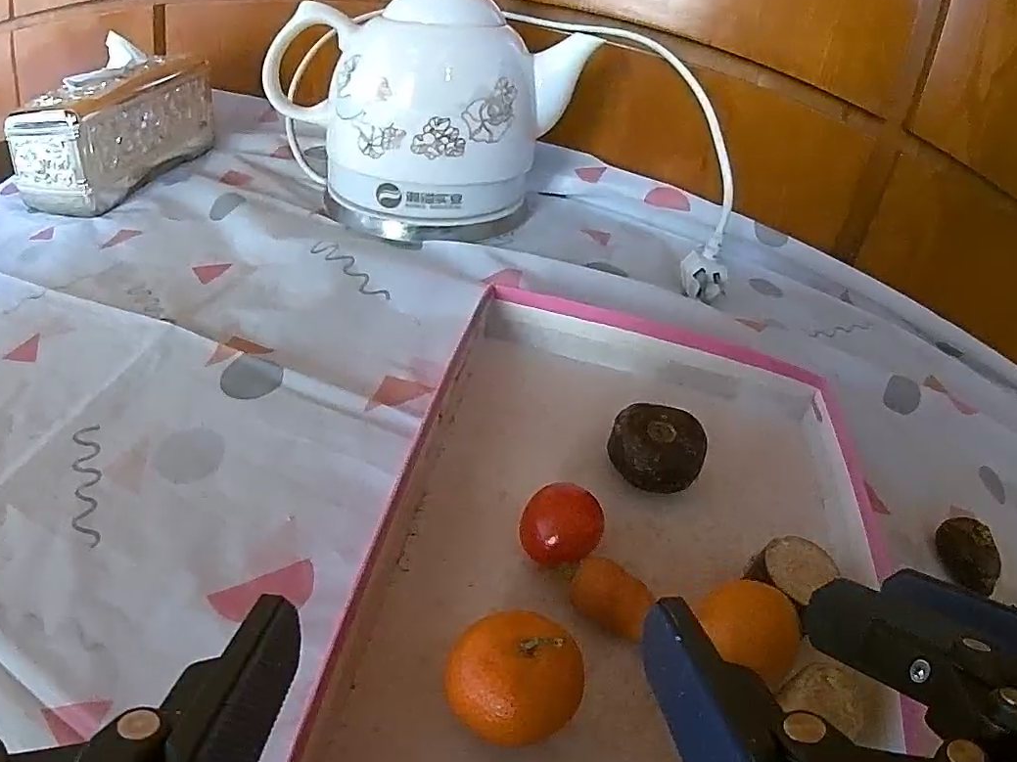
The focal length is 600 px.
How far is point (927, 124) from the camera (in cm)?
33.2
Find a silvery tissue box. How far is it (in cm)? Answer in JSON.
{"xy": [95, 137], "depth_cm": 35.1}
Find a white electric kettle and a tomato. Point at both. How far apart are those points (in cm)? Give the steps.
White electric kettle: at (438, 107), depth ≈ 32.2 cm
Tomato: at (563, 517), depth ≈ 19.7 cm
Offset across the image ≈ 23.2 cm
Depth offset = 32.2 - 19.7 = 12.5 cm
Total distance = √(offset across the image² + depth offset²) = √(23.2² + 12.5²) = 26.4 cm
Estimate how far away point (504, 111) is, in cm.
33.4
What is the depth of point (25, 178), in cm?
37.2
